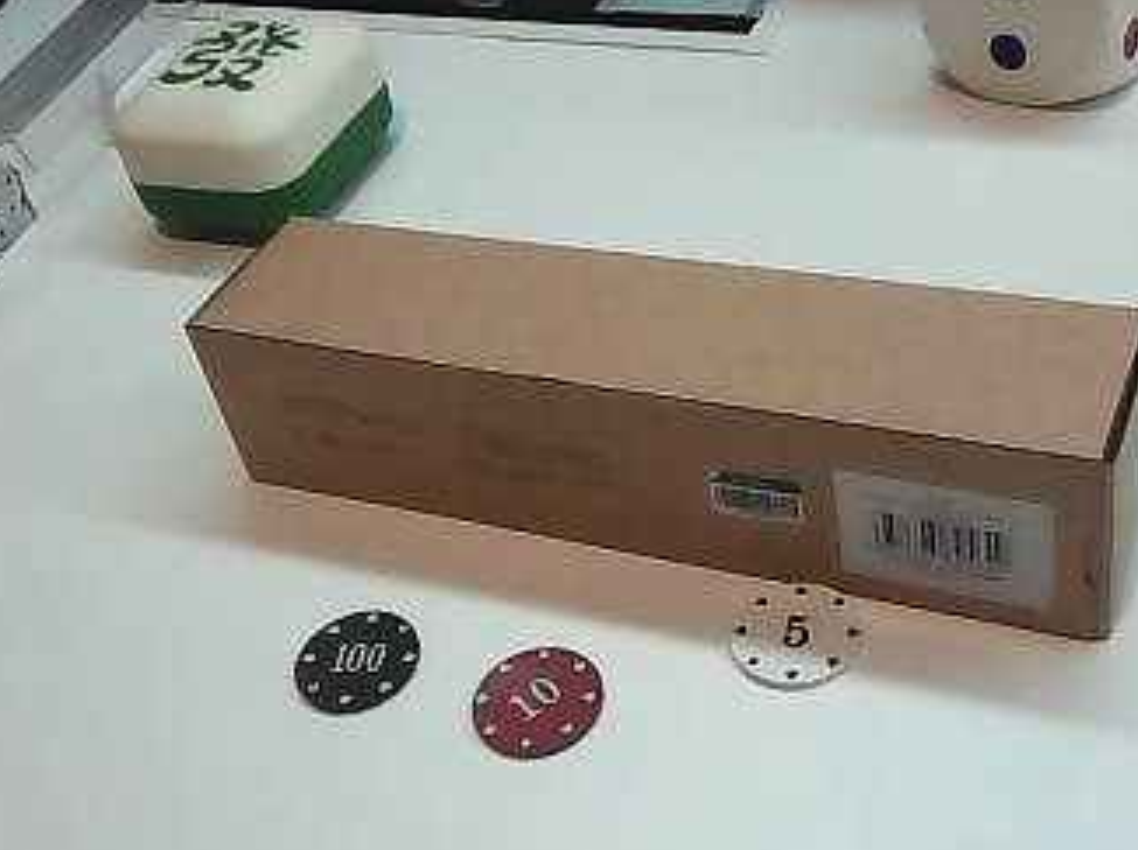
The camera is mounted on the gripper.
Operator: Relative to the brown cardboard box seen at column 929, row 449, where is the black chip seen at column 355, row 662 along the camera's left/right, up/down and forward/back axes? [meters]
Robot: left by 0.161 m, down by 0.063 m, forward by 0.064 m
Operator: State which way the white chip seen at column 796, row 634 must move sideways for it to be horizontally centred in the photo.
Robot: left
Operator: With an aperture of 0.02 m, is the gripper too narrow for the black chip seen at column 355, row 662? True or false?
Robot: true
